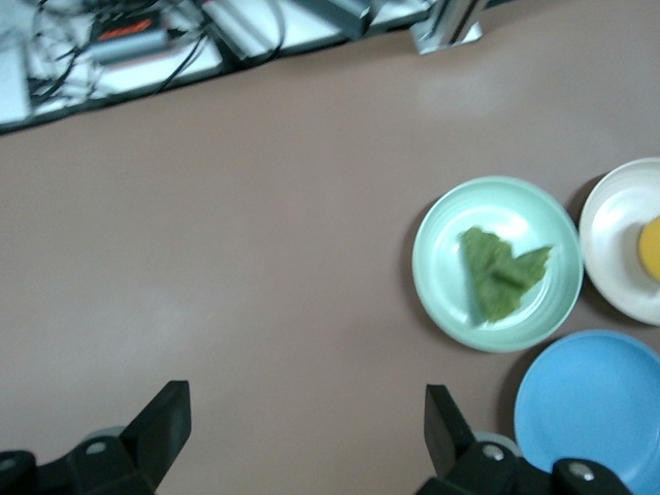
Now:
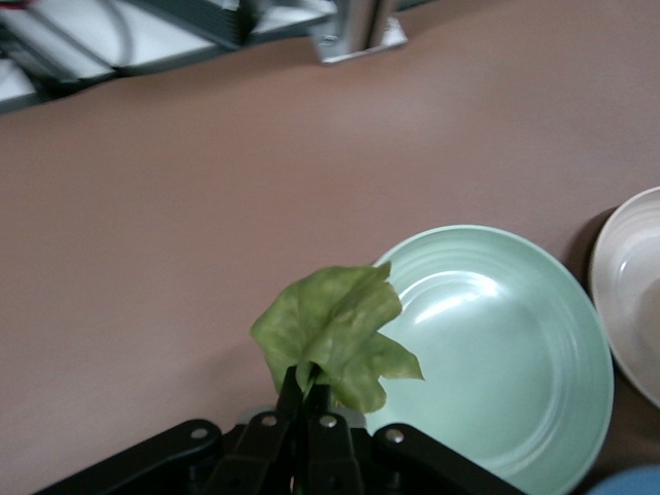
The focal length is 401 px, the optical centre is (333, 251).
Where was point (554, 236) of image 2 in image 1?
[564, 189]
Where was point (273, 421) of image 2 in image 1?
on the gripper
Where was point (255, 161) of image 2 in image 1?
[368, 122]
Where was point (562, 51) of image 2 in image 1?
[598, 47]
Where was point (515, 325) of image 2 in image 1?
[528, 244]
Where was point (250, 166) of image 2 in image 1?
[364, 126]
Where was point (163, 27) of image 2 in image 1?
[306, 17]
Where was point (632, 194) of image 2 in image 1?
[627, 163]
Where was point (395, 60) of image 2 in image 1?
[471, 52]
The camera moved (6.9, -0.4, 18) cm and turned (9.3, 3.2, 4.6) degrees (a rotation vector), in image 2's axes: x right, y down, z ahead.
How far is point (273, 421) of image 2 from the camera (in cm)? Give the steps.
Match in image 1: it moves with the camera, so can't triangulate
Depth by eye ≈ 11.9 cm
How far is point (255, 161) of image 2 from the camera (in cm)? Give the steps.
Match in image 1: (368, 122)
Lens distortion: small
With the camera's turn undone = (368, 122) rotated by (-9.3, -3.2, -4.6) degrees = (337, 190)
Disparity in x = 337 - 255 = 82 px
Pixels from centre = 337 - 333 = 4 px
Depth = (focal length * move right - pixels from centre * move ahead) / disparity = (401 * 6.9 - 4 * 18) / 82 = (2766.9 - 72) / 82 = 2694.9 / 82 = 32.9 cm
